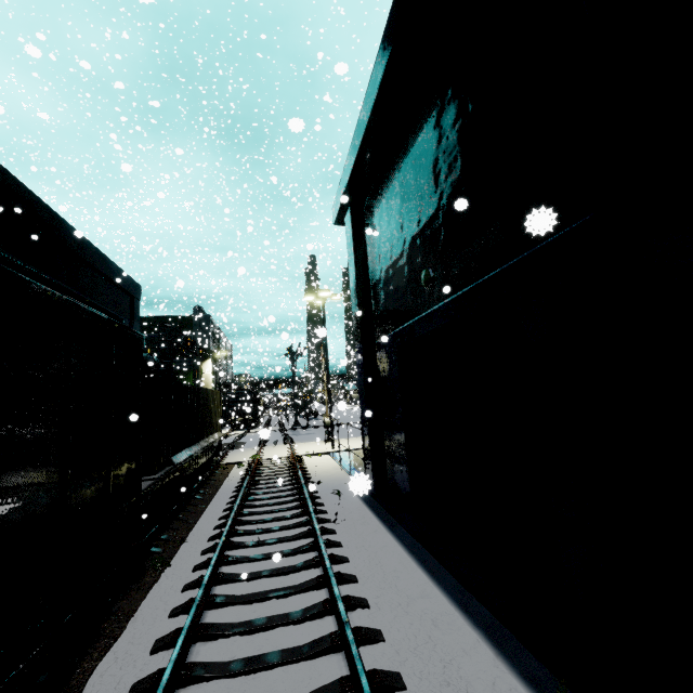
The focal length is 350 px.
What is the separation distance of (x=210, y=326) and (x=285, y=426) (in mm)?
16140

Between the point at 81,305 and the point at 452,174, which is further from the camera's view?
the point at 452,174

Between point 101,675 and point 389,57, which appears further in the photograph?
point 389,57

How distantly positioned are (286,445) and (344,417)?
28584mm

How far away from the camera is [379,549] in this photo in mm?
7449

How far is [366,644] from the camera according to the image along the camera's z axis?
4.43 meters

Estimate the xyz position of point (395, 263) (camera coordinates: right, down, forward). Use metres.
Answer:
(1.36, -2.29, 9.59)

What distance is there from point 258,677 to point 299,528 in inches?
184

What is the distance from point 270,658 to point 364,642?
1184 millimetres

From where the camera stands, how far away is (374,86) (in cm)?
802

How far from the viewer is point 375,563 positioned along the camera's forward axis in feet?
22.2

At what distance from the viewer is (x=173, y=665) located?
3986mm

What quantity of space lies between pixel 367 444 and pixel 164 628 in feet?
23.8

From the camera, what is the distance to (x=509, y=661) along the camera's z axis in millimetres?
4184

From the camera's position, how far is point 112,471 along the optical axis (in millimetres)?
6156

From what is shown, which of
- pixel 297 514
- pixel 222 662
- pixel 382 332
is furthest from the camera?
pixel 382 332

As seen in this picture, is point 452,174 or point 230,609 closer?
point 230,609

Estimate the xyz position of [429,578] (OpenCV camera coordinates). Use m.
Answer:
(1.47, 4.12, 6.15)

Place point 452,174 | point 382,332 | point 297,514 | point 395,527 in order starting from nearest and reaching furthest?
point 452,174
point 395,527
point 297,514
point 382,332

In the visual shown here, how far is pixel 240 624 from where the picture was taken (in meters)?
5.00

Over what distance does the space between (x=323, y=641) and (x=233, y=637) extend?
135 centimetres

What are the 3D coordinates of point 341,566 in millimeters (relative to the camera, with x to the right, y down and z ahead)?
(-92, 4176, 6566)

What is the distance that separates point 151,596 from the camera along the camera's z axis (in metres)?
6.25
